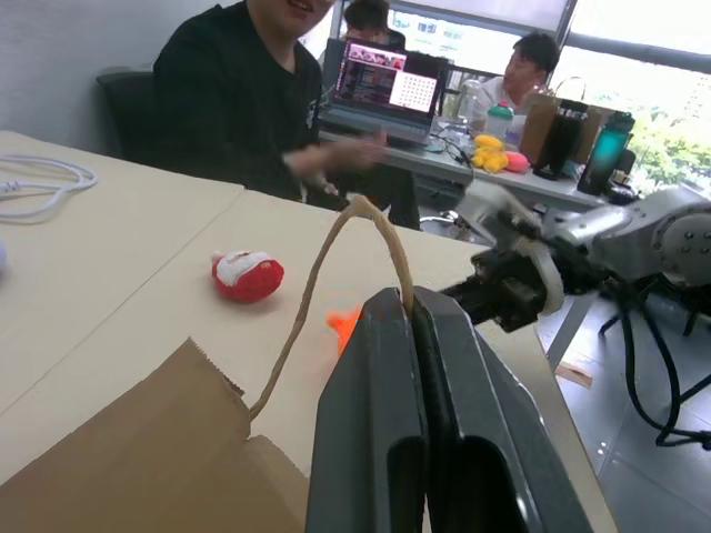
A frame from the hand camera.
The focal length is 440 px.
<question>What's the camera depth reading for the surface at (576, 241) in cm? Digits only.</question>
<answer>32.2</answer>
<question>distance camera the lit screen at pixel (383, 89)
In cm, please. Digits only.</question>
<answer>121.5</answer>
<question>Need to know the nearer one: the surface at (388, 66) or the surface at (489, 211).</question>
<answer>surface at (489, 211)</answer>
<question>How far is the surface at (498, 383) from me, looking through this camera in cm? Digits only.</question>
<answer>6.6</answer>
